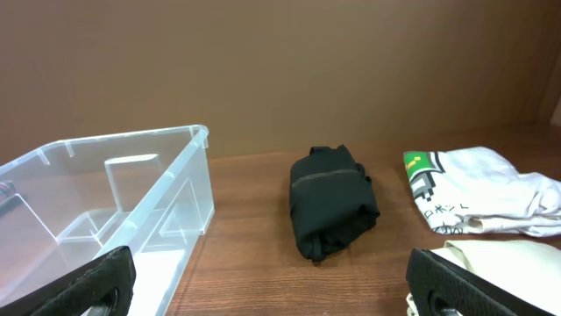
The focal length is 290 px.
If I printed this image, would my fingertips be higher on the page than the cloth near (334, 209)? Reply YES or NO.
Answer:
NO.
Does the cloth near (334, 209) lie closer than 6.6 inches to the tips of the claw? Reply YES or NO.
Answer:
NO.
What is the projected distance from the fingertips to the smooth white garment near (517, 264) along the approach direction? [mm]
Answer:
98 millimetres.
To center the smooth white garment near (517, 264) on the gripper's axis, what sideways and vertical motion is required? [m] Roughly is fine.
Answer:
0.19 metres right, 0.10 metres down.
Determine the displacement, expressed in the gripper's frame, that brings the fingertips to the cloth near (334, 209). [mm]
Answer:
62 millimetres right, 116 millimetres down, 196 millimetres forward.
